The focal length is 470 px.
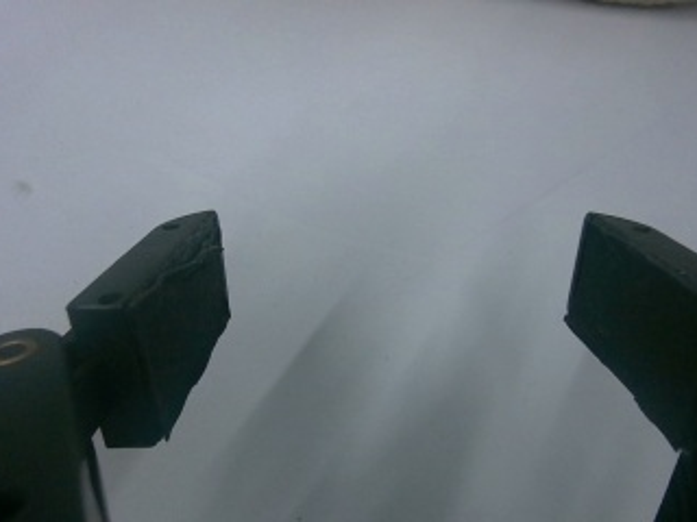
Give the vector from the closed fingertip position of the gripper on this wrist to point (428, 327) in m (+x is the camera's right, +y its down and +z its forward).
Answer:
(0.013, 0.023, 0.024)

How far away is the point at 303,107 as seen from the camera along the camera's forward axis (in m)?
0.167

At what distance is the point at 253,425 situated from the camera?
0.119 m

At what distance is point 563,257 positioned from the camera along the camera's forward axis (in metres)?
0.142

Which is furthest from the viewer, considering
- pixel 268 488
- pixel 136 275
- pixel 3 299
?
pixel 3 299

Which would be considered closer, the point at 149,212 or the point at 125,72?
the point at 149,212

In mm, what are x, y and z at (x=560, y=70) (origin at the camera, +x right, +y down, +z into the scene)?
(82, -74, 179)

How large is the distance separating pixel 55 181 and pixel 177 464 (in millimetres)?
96

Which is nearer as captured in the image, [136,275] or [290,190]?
[136,275]

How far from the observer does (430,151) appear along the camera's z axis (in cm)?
15.9

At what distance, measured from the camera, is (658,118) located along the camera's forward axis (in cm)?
16.9

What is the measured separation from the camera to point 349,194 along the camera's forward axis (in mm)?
151

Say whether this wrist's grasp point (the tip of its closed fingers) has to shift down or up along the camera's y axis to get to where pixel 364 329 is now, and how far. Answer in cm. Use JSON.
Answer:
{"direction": "down", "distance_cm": 2.3}

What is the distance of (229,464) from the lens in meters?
0.115

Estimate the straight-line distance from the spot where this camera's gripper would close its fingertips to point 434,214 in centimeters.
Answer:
4.6

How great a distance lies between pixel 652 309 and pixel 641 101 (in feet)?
0.436

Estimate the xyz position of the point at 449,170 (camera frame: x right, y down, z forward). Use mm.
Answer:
(34, -30, 156)

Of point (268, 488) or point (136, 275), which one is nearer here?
point (136, 275)

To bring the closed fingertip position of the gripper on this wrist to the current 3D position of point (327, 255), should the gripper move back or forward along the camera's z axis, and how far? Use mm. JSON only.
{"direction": "forward", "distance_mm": 33}

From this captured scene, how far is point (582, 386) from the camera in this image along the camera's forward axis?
0.125m

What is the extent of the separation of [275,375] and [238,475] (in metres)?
0.025

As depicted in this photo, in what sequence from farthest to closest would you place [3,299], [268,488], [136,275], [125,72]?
[125,72], [3,299], [268,488], [136,275]

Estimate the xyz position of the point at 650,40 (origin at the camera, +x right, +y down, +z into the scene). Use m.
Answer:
(0.124, -0.091, 0.188)

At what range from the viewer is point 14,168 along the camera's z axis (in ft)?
0.500

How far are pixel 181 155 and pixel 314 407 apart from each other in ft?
0.303

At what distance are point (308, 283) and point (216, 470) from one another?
5.3 cm

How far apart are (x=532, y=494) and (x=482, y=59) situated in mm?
151
